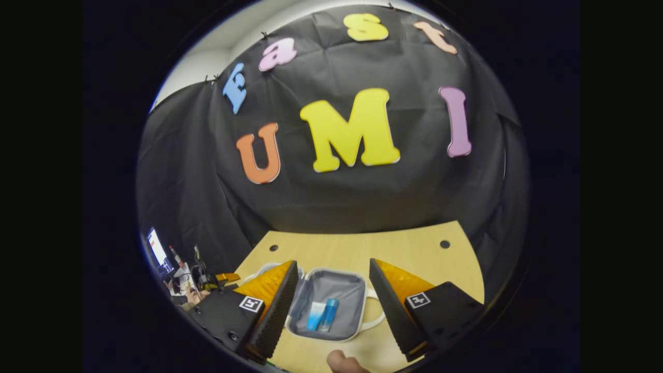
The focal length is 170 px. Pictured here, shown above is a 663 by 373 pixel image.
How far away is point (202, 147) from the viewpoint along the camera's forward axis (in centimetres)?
77.4

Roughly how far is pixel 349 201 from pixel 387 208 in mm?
170

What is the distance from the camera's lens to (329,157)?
2.180 ft

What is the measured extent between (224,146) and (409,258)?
3.659ft

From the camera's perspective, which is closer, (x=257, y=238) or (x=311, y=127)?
(x=311, y=127)

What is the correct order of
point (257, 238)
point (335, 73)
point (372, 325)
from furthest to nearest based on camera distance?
point (257, 238) > point (335, 73) > point (372, 325)

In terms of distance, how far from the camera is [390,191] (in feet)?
2.187

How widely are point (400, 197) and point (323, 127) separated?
1.469 ft

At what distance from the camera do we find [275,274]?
121 mm

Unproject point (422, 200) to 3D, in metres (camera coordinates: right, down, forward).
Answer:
(0.397, -0.007, 0.646)

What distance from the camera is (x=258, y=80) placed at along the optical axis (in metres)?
0.558

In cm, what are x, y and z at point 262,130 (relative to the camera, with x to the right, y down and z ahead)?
(-31.3, -38.3, 69.3)

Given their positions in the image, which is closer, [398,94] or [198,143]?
[398,94]

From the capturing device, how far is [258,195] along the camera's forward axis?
89.0 centimetres

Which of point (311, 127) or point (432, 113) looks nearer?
point (432, 113)

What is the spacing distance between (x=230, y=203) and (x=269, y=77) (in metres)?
0.851

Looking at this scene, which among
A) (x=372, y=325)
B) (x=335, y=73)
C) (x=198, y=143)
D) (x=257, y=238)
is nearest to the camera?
(x=372, y=325)

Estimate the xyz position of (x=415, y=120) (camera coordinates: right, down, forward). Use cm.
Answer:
(31.5, -33.7, 49.5)

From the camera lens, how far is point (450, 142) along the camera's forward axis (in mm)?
488

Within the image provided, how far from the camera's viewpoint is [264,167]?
80.1 centimetres

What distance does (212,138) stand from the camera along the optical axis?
79.7 centimetres

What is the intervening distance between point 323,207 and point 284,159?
0.311 metres

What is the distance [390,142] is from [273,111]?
52.6 centimetres
